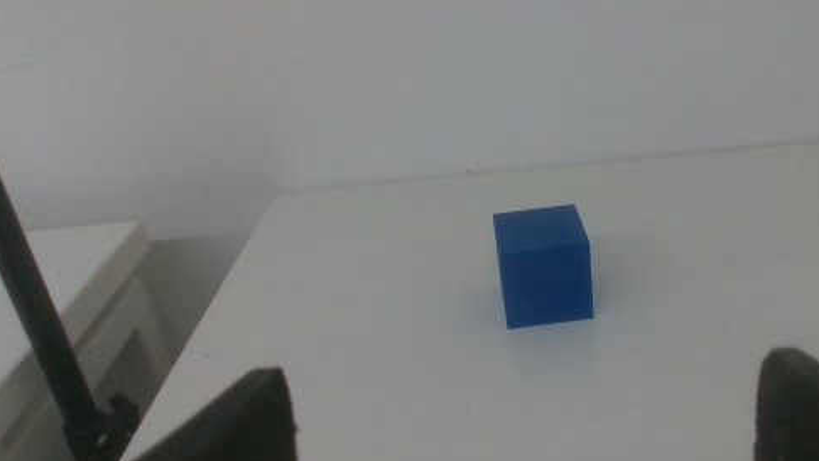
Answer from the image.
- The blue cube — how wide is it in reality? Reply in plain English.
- Somewhere near 49 mm.
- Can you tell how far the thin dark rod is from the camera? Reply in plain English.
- The depth is 410 mm.
